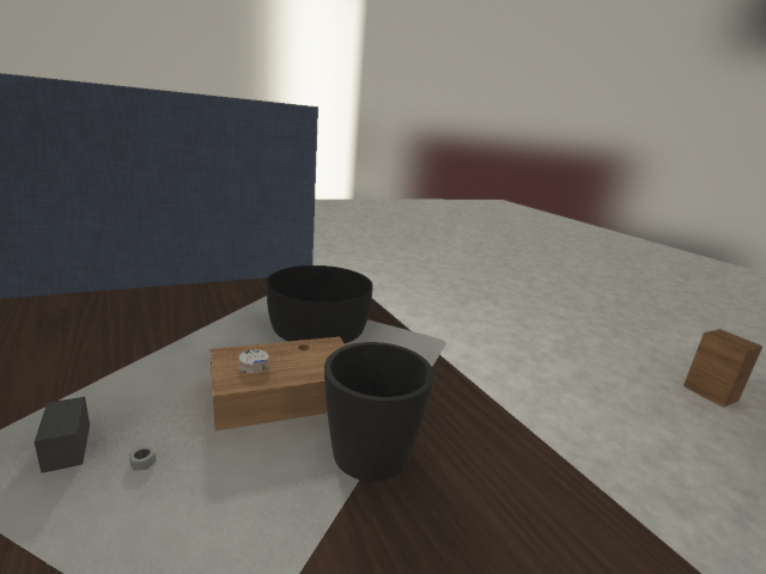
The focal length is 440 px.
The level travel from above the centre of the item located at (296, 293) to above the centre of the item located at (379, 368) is 24.6 cm.
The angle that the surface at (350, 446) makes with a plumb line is 9 deg.
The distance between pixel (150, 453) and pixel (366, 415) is 17.3 cm.
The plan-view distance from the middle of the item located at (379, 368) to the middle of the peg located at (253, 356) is 13.2 cm.
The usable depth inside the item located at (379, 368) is 7.5 cm.
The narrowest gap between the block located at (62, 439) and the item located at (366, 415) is 18.1 cm.
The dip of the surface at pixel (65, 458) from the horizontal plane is 90 deg.
